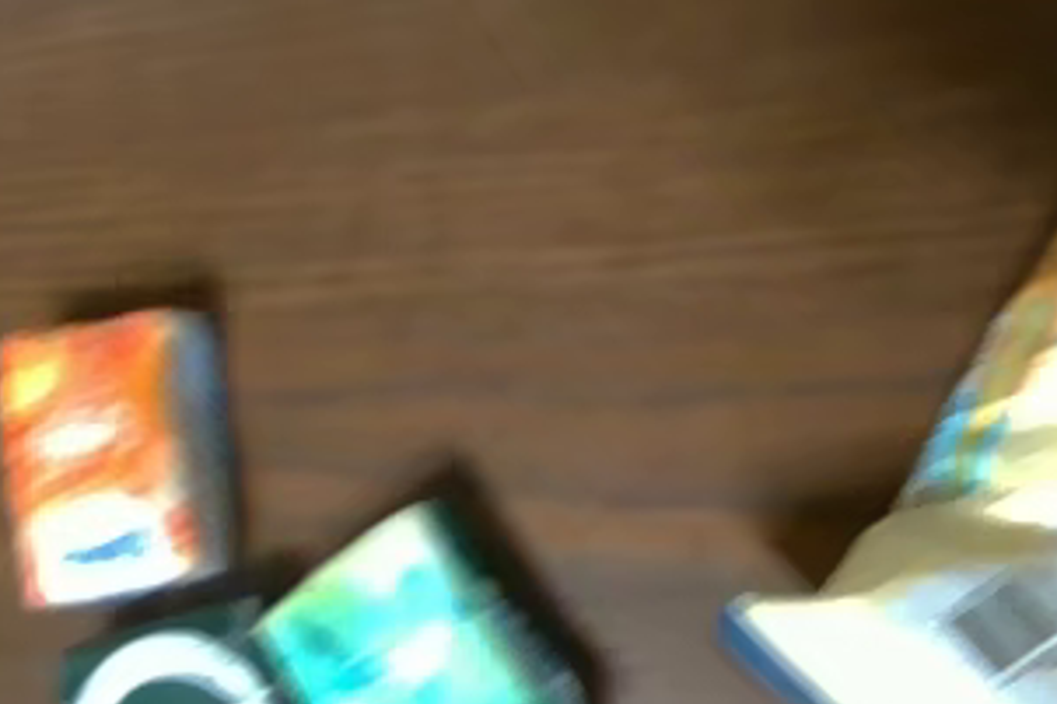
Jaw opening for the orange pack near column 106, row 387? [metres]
0.059 m
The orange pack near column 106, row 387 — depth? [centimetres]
29.6 cm
